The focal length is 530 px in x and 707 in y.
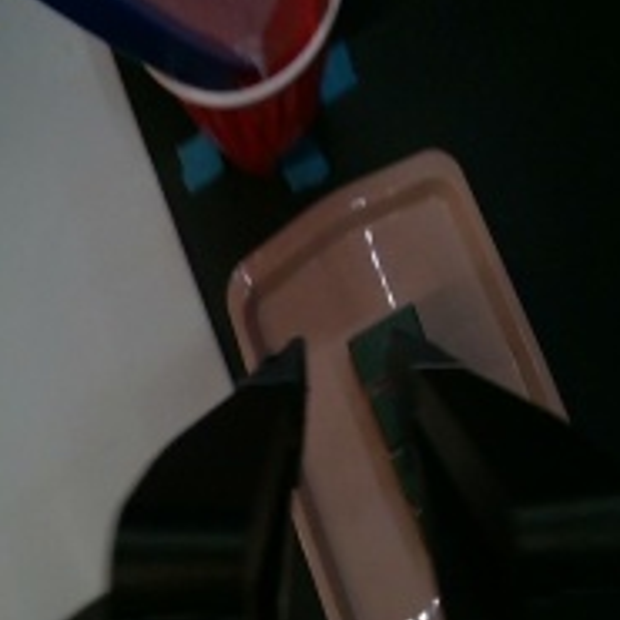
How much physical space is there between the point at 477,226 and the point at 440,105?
0.067 metres

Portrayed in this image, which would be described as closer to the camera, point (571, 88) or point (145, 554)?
point (145, 554)

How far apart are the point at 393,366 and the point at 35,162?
0.303 metres

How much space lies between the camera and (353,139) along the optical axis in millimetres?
334

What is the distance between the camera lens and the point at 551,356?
0.303 meters

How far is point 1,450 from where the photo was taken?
31.2 cm

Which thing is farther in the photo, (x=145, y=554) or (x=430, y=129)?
(x=430, y=129)

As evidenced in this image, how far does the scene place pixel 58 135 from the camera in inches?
13.70

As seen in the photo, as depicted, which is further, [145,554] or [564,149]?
[564,149]

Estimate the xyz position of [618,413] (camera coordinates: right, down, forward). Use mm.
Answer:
(177, 45, 295)

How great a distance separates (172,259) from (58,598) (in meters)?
0.157

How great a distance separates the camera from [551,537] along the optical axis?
70 millimetres

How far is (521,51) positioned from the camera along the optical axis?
339mm

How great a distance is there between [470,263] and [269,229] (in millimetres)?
125

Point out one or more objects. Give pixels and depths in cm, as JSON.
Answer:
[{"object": "pink tray", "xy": [393, 269], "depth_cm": 31.8}]

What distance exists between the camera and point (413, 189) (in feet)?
1.057

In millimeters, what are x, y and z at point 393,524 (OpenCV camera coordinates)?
(47, 89, 291)

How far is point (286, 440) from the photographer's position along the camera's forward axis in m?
0.106
